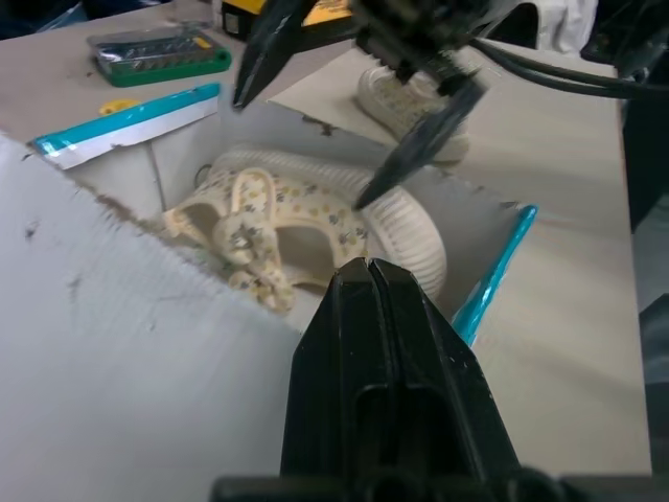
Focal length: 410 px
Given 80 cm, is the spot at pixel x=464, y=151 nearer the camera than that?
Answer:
yes
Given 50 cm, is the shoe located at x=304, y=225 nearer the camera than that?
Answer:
yes
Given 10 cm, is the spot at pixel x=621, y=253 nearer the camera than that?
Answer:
no
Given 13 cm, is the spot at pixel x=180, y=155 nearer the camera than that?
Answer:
no
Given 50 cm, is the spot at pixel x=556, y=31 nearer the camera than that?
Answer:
no
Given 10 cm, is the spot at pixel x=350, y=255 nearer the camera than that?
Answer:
no
